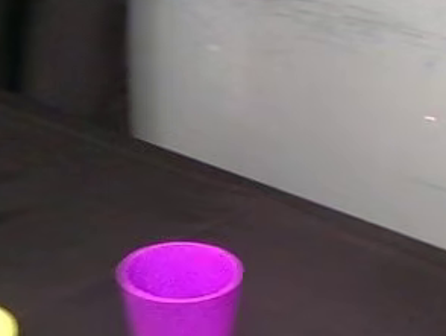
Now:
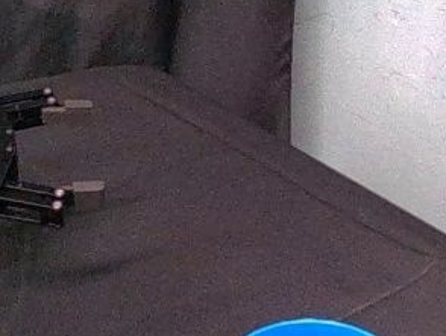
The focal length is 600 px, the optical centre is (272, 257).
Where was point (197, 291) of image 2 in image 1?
[74, 228]
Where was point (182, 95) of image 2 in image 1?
[35, 108]
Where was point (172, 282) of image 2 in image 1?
[52, 224]
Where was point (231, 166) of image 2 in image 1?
[88, 153]
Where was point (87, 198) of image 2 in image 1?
out of view
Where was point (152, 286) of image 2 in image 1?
[35, 228]
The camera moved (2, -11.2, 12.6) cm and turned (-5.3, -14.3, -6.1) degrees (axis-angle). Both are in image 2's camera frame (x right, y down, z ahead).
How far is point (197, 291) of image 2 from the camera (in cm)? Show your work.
Match in image 1: (74, 228)
Lens distortion: small
Corrected for the turn = (74, 228) rotated by (5.3, 14.3, 6.1) degrees = (236, 162)
Disparity in y = 162 - 291 = -129 px
Pixels from centre = 162 - 257 = -95 px
Depth = (focal length · move down - pixels from centre · move ahead) / disparity = (600 · (-11.2) - (-95) · 12.6) / (-129) = (-6720 - (-1197)) / (-129) = -5523 / (-129) = 42.8 cm
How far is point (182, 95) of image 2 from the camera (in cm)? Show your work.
Match in image 1: (35, 108)
Lens distortion: small
Corrected for the turn = (35, 108) rotated by (5.3, 14.3, 6.1) degrees = (210, 42)
Disparity in y = 42 - 95 = -53 px
Pixels from centre = 42 - 257 = -215 px
Depth = (focal length · move down - pixels from centre · move ahead) / disparity = (600 · (-11.2) - (-215) · 12.6) / (-53) = (-6720 - (-2709)) / (-53) = -4011 / (-53) = 75.7 cm
